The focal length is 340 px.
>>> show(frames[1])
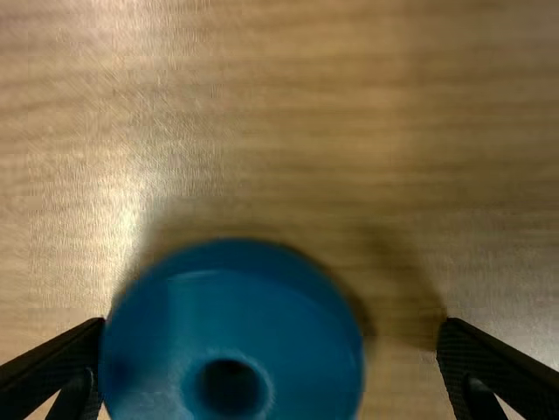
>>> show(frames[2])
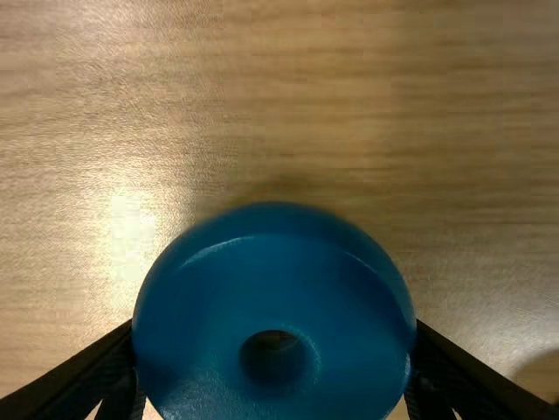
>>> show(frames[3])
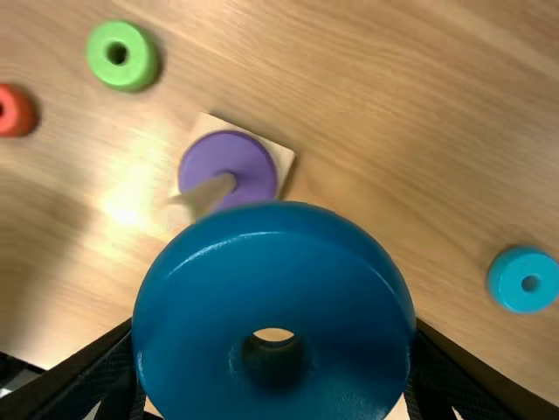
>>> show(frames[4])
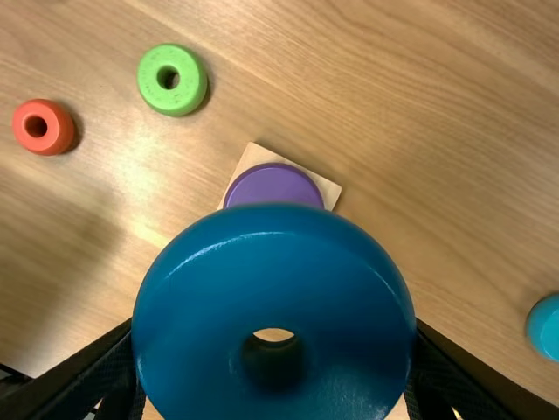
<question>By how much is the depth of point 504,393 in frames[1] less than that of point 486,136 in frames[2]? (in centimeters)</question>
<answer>2.3cm</answer>
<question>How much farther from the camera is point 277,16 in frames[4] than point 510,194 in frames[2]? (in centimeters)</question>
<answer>17.2cm</answer>
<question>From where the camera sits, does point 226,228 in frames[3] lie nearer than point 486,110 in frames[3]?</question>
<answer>yes</answer>
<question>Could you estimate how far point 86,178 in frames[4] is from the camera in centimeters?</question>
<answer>28.6cm</answer>
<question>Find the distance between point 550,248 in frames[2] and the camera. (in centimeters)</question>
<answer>9.9cm</answer>
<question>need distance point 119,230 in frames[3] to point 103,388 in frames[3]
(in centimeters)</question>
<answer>27.1cm</answer>
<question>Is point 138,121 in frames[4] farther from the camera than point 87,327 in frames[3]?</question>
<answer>no</answer>
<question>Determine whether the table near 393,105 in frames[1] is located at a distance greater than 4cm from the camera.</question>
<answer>yes</answer>
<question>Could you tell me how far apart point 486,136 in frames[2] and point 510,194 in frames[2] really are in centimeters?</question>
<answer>1.9cm</answer>
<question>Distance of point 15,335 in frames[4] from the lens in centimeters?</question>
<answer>30.9cm</answer>
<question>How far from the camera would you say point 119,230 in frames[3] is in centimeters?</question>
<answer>30.7cm</answer>
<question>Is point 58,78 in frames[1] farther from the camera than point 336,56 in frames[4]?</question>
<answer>no</answer>
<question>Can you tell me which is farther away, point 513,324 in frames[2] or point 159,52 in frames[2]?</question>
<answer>point 513,324 in frames[2]</answer>
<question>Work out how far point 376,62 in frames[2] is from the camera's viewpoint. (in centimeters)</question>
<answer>8.5cm</answer>
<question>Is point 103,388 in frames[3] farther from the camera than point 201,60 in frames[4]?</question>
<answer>no</answer>
